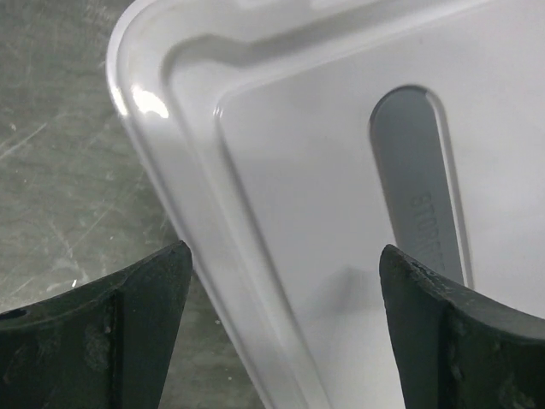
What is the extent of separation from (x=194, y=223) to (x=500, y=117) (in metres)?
0.151

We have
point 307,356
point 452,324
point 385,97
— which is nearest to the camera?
point 452,324

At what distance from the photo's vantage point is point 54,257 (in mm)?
245

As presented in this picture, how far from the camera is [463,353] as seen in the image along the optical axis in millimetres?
71

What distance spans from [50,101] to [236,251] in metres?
0.171

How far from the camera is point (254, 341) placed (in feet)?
0.584

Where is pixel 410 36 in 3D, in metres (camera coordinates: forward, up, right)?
(0.152, 0.071, 0.058)

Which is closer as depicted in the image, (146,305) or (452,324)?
(452,324)

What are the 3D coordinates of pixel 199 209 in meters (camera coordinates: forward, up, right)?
(0.155, -0.002, -0.030)

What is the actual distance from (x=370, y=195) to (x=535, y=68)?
0.100 m

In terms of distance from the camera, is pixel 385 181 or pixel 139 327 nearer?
pixel 139 327

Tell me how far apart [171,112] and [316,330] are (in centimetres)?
12.1

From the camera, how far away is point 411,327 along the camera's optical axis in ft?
0.342

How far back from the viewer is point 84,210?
24.9 cm

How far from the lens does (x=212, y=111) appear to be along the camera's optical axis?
147mm

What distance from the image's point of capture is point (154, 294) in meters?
0.114

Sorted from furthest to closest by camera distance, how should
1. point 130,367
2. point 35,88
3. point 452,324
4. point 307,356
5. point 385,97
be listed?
point 35,88
point 307,356
point 385,97
point 130,367
point 452,324

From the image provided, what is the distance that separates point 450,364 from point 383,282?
0.205 ft

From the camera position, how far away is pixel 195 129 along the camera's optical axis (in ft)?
0.483

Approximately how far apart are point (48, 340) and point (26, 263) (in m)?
0.207

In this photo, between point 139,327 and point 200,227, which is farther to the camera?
point 200,227

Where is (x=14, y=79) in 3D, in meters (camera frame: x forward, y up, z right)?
(0.238, 0.077, -0.158)

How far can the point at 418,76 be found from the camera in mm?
157
